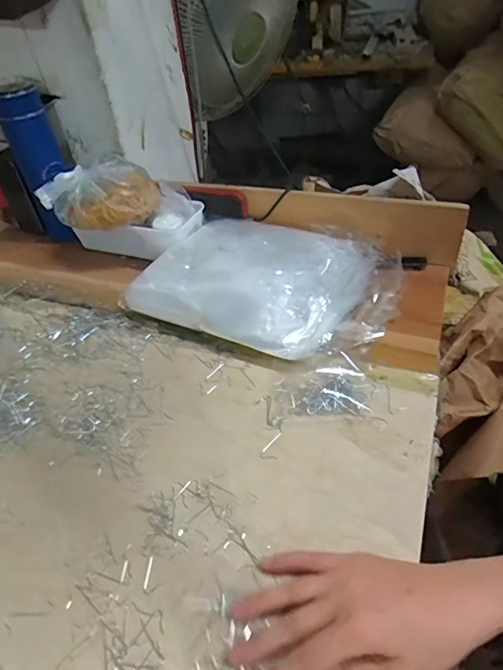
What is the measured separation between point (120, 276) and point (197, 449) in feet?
1.028

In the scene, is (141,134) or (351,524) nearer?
(351,524)

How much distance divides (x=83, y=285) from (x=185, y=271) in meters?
0.172

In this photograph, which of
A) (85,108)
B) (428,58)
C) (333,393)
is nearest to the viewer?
(333,393)

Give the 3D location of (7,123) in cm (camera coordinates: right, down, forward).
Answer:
(-32.9, -28.5, 61.3)

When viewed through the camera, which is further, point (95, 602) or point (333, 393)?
point (333, 393)

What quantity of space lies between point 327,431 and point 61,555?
0.252 m

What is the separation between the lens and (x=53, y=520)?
0.394 meters

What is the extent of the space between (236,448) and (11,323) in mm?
358

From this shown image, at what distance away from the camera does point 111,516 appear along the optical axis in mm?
392

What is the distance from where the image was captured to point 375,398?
45.9 centimetres

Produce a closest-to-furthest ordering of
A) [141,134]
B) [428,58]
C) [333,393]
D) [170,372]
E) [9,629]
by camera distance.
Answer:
[9,629] → [333,393] → [170,372] → [141,134] → [428,58]

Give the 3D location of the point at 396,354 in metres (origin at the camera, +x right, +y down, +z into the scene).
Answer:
(0.161, 0.021, 0.504)

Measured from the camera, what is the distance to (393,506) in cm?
37.8

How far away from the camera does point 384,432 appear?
0.432m

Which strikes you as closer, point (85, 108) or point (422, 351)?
point (422, 351)

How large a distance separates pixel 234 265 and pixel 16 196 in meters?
0.407

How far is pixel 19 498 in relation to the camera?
41.1 cm

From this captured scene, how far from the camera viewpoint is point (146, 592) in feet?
1.132

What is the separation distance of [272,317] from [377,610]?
296 mm

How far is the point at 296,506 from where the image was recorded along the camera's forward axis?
38.6 centimetres

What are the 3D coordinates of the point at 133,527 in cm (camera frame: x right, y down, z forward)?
(-10.0, 16.2, 38.3)

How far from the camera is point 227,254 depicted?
0.564 metres
